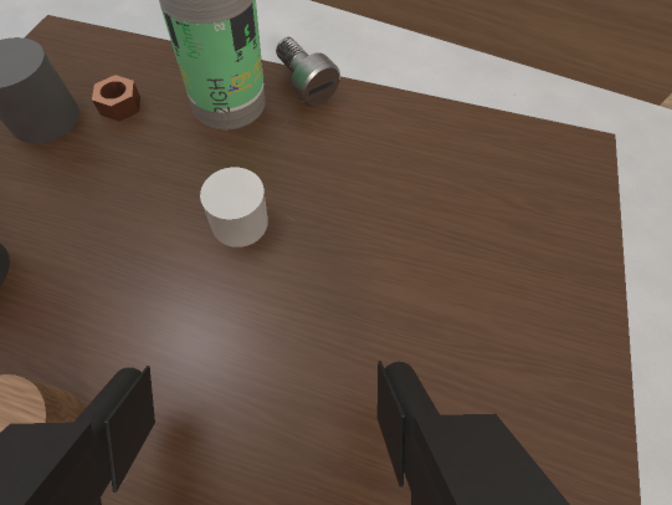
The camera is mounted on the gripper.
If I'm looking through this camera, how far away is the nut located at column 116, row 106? The camera is separated from the nut located at column 116, row 106 by 243 millimetres.
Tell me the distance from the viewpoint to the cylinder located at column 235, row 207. From the lens, the cylinder located at column 235, row 207 is about 195 millimetres away.
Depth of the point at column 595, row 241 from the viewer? The distance from the camera to the point at column 595, row 241 is 238 millimetres.
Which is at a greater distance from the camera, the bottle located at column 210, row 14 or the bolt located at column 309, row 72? Depth comparison of the bottle located at column 210, row 14 and the bolt located at column 309, row 72: the farther is the bolt.
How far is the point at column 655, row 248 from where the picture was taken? Seen from the camera, the point at column 655, row 248 lies at a depth of 239 millimetres.
